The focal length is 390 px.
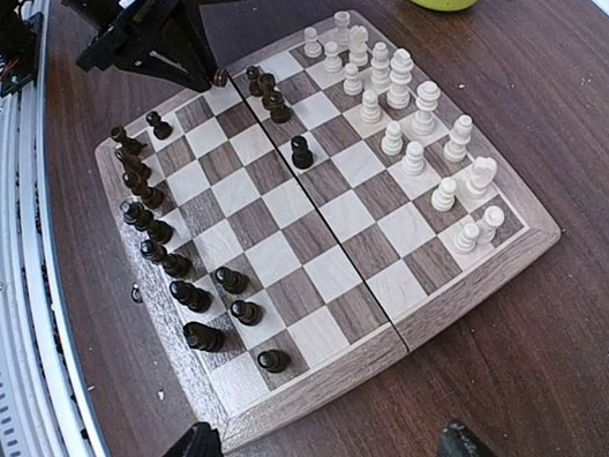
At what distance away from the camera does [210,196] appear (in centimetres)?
29.0

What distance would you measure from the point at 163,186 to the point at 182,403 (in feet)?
0.55

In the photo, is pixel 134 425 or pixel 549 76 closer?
pixel 134 425

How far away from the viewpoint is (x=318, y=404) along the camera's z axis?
0.741 feet

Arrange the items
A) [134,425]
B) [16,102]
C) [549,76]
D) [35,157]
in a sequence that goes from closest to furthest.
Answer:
[134,425] → [549,76] → [35,157] → [16,102]

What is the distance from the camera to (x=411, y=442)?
230mm

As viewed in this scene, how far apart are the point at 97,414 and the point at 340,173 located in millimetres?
273

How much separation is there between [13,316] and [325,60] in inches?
14.88

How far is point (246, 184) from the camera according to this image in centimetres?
28.9

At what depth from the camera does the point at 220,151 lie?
30.4 centimetres

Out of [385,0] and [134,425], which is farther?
[385,0]

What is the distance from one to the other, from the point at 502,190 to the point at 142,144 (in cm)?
29.6

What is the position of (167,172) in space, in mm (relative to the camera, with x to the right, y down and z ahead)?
(-111, -45, 305)

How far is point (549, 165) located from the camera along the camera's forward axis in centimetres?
28.8

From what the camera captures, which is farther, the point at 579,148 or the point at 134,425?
the point at 579,148

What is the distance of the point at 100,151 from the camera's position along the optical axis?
327 millimetres

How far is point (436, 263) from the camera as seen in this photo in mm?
248

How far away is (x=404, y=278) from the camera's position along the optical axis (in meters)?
0.25

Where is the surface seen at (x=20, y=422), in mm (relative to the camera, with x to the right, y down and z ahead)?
(-264, 176, 264)

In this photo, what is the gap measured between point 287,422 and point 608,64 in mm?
477

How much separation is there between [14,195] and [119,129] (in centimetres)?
19.4

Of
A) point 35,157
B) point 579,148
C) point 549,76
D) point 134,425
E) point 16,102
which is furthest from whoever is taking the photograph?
point 16,102

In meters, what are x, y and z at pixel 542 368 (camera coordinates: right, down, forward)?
(0.170, 0.101, 0.232)
